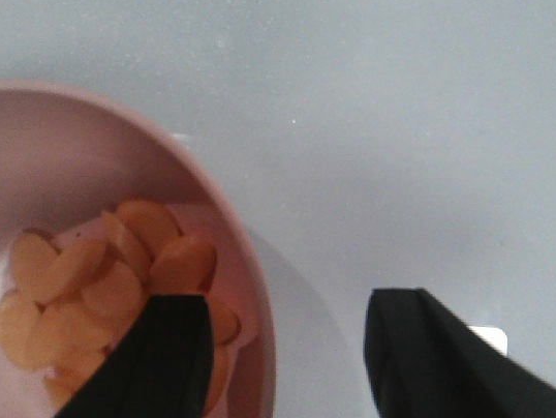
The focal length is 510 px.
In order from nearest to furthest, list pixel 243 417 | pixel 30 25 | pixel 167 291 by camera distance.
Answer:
pixel 243 417
pixel 167 291
pixel 30 25

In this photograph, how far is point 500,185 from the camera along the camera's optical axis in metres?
0.18

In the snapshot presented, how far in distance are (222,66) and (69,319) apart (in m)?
0.10

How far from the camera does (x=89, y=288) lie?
0.581 ft

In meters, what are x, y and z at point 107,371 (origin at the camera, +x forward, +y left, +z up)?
(0.084, 0.028, -0.026)

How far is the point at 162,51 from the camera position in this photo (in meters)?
0.19

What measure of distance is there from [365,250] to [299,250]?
0.02m

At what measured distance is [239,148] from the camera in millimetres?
185

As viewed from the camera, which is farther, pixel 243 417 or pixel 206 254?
pixel 206 254

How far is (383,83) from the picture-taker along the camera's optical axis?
0.596 feet

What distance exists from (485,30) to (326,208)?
8.4 centimetres

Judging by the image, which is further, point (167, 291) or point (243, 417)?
point (167, 291)

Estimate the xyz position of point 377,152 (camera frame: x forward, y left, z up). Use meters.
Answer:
(0.182, -0.036, 0.020)

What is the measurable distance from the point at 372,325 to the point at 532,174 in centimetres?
10.2

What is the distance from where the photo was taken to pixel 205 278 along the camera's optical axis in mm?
172

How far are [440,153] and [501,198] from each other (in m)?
0.03

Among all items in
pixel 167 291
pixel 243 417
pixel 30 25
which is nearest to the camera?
pixel 243 417

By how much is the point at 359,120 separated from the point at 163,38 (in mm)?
78

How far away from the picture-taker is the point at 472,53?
0.586ft

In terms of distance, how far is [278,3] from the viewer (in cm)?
18.3

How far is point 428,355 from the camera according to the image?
0.09 meters

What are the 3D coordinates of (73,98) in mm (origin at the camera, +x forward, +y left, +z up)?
(151, 61, 33)

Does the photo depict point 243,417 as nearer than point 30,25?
Yes
